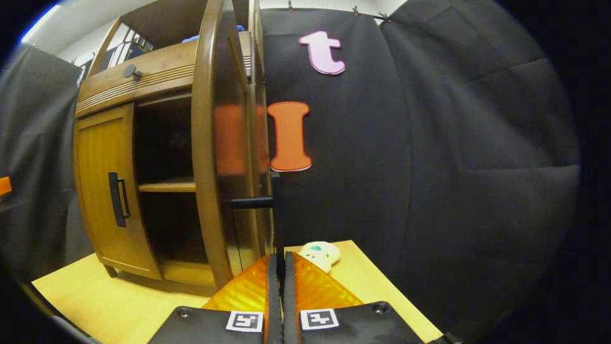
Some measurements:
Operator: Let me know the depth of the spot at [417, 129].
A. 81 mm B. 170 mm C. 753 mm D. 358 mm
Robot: C. 753 mm
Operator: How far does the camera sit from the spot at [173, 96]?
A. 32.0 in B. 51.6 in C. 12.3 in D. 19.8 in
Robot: C. 12.3 in
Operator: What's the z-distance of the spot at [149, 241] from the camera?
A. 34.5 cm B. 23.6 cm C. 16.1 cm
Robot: A. 34.5 cm
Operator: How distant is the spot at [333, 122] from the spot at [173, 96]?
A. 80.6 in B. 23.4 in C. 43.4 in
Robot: B. 23.4 in
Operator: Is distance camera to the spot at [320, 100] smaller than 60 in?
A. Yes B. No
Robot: A. Yes
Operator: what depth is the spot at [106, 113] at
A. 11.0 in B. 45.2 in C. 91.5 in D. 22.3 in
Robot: A. 11.0 in
